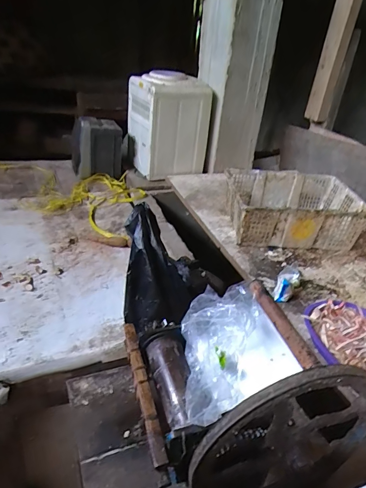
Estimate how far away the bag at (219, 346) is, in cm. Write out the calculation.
Edges: (230, 287), (204, 427)
Real size ≈ 20.1 cm
Apparent size = sqrt((230 - 204)^2 + (427 - 287)^2) = 142 px
Focal length ≈ 360 px
Depth = focal length * real size / apparent size = 360 * 20.1 / 142 = 51.0 cm
